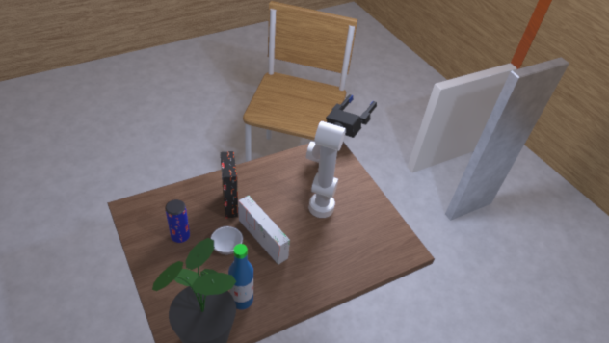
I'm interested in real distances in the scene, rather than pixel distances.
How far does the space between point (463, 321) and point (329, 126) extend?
143.7cm

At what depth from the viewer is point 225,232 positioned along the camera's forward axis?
1.435m

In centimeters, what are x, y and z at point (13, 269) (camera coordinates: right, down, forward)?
(-129.1, 43.6, 226.7)

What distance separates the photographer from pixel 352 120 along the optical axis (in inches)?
65.47

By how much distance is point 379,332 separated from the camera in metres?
2.181

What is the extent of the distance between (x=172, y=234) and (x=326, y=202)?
45.0 cm

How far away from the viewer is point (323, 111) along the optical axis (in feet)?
8.120

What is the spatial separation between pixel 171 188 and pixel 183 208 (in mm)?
240

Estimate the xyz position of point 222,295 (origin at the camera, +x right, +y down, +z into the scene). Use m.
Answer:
(-0.192, 0.289, 1.171)

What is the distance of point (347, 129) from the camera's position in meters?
1.679

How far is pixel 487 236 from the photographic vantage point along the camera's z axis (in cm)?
260.0

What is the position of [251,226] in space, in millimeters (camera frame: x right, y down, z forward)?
(-149, 158, 1432)

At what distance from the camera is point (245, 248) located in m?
1.152

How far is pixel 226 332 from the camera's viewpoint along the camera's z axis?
1126 millimetres

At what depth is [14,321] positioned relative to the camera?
2102 millimetres
